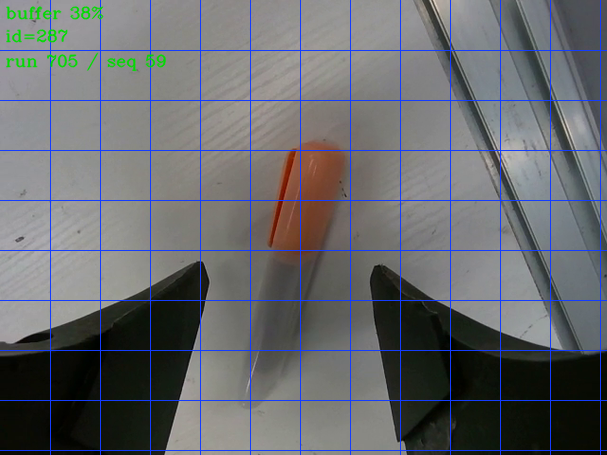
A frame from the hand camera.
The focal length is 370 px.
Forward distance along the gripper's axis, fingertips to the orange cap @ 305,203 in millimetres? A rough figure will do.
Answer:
15 mm
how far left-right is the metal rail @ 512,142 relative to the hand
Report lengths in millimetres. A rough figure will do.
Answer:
91 mm right
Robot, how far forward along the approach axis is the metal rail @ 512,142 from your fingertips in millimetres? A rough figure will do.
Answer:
42 mm
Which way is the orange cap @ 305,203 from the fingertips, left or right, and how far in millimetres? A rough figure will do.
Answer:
7 mm right
